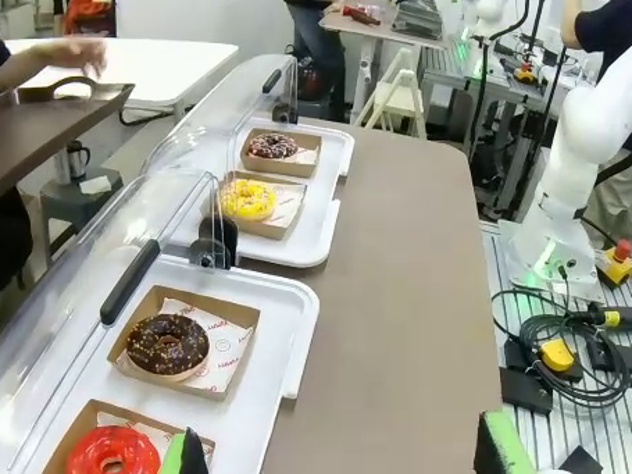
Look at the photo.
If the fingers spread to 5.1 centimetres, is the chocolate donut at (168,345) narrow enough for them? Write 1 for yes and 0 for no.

0

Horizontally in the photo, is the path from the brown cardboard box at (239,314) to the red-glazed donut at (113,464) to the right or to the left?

Left.

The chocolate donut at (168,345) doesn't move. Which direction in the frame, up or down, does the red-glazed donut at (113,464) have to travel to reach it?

Up.

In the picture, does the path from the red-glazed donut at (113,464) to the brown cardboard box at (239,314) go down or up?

Up.

